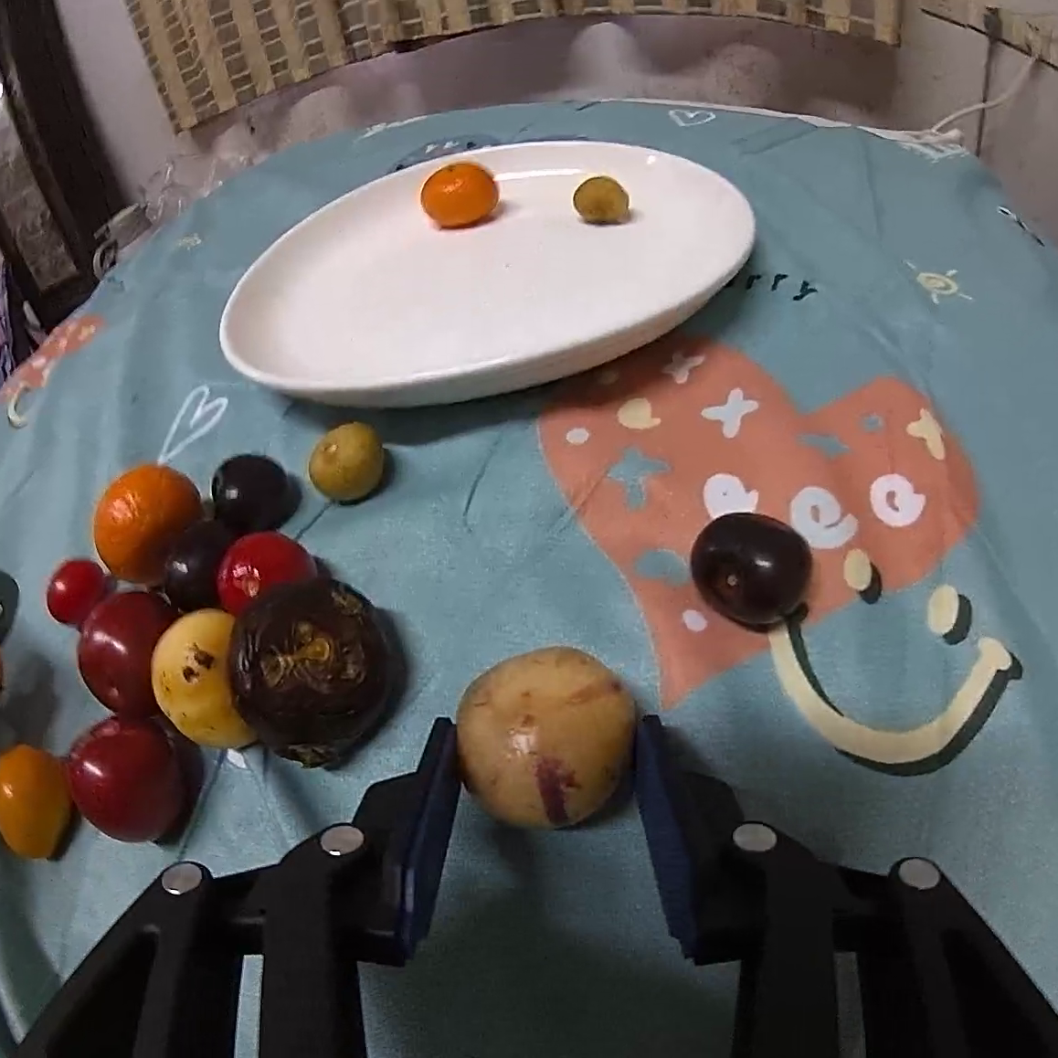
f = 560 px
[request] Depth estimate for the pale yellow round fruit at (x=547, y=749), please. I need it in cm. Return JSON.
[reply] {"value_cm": 10.8}
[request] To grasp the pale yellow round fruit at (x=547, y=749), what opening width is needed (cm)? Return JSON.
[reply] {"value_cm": 3.7}
